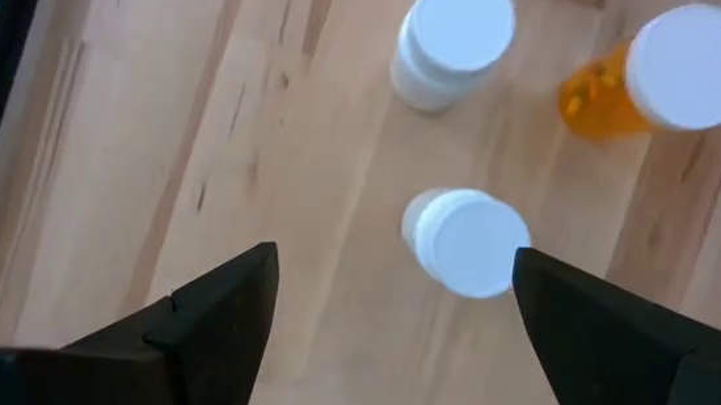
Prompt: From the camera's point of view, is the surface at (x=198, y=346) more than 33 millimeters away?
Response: yep

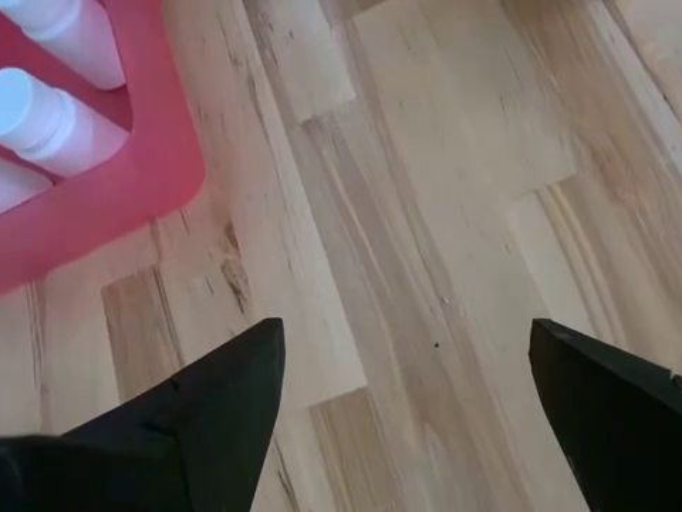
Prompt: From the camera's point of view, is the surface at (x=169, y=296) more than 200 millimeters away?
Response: yep

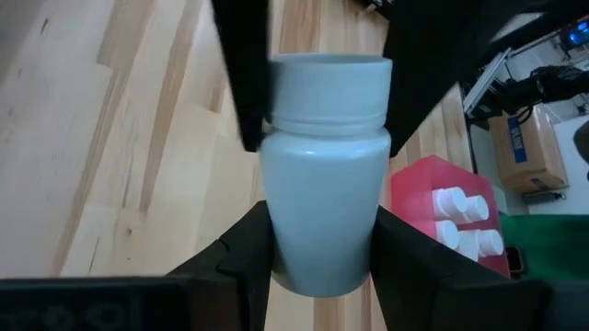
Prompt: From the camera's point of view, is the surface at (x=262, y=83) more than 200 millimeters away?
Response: nope

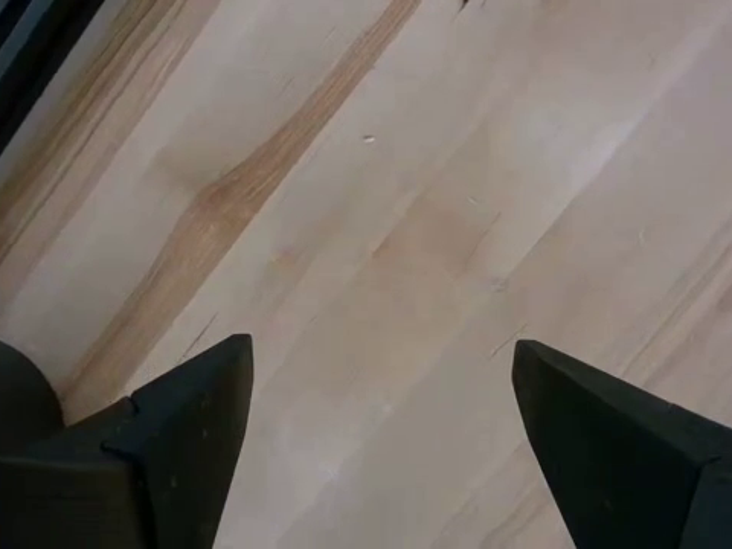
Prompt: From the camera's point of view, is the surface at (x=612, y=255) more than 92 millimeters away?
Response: yep

